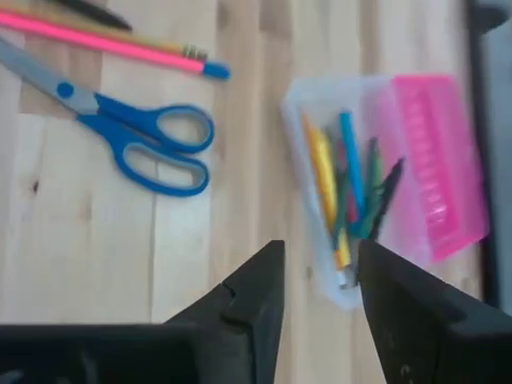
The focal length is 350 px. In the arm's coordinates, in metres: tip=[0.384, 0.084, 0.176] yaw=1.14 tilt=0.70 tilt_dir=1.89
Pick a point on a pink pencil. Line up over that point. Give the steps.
Pink pencil: at (22, 22)
Where the gripper would land: (174, 237)
Gap right in the picture: about -0.105 m
Gap up in the picture: about 0.143 m
Picture right, in the arm's axes = (cos(yaw), sin(yaw)) = (cos(1.14), sin(1.14)) = (0.418, 0.909)
Picture up, in the arm's axes = (-sin(yaw), cos(yaw)) = (-0.909, 0.418)
Move = gap right * picture right + gap up * picture up = -0.105 * (0.418, 0.909) + 0.143 * (-0.909, 0.418) = (-0.174, -0.036) m
New position = tip + move = (0.384, 0.084) + (-0.174, -0.036) = (0.210, 0.048) m
Distance to move = sqrt((-0.174)^2 + (-0.036)^2) = 0.178 m
Lined up to begin with (within 0.02 m)? 0.178 >= 0.02, so no
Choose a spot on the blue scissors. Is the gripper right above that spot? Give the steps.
Blue scissors: at (126, 124)
Where the gripper would land: (174, 237)
Gap right in the picture: about -0.040 m
Gap up in the picture: about 0.084 m
Picture right, in the arm's axes = (cos(yaw), sin(yaw)) = (cos(1.14), sin(1.14)) = (0.418, 0.909)
Picture up, in the arm's axes = (-sin(yaw), cos(yaw)) = (-0.909, 0.418)
Move = gap right * picture right + gap up * picture up = -0.040 * (0.418, 0.909) + 0.084 * (-0.909, 0.418) = (-0.093, -0.001) m
New position = tip + move = (0.384, 0.084) + (-0.093, -0.001) = (0.291, 0.083) m
Distance to move = sqrt((-0.093)^2 + (-0.001)^2) = 0.093 m
Lined up (within 0.02 m)? 0.093 >= 0.02, so no
